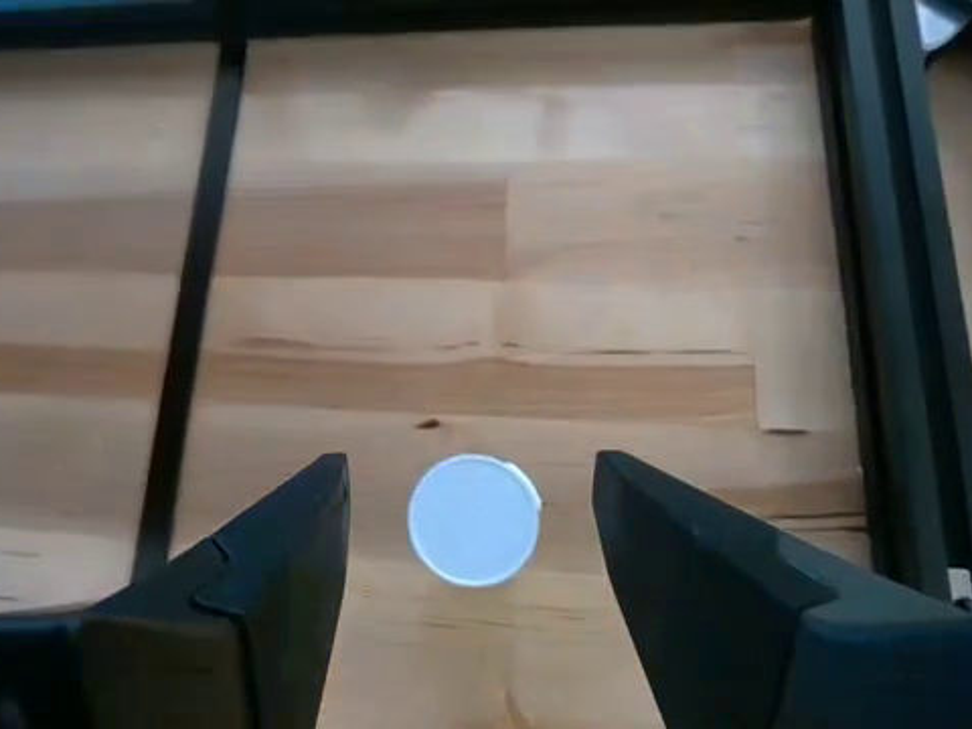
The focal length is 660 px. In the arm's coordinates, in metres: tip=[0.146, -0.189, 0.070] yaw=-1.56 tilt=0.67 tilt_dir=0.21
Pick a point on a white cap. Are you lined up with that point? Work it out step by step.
White cap: pixel (495, 529)
Where the gripper would land, going straight down: (491, 492)
Gap right in the image ≈ 0.000 m
Gap up in the image ≈ -0.007 m
Image right, in the arm's axes = (cos(yaw), sin(yaw)) = (cos(-1.56), sin(-1.56)) = (0.011, -1.000)
Image up, in the arm's axes = (-sin(yaw), cos(yaw)) = (1.000, 0.011)
Move = gap right · image right + gap up · image up = 0.000 · (0.011, -1.000) + (-0.007) · (1.000, 0.011) = (-0.007, 0.000) m
Target = tip + move = (0.146, -0.189) + (-0.007, 0.000) = (0.139, -0.189) m
Length of the move = √((-0.007)² + 0.000²) = 0.007 m
Lined up (within 0.02 m)? 0.007 < 0.02, so yes
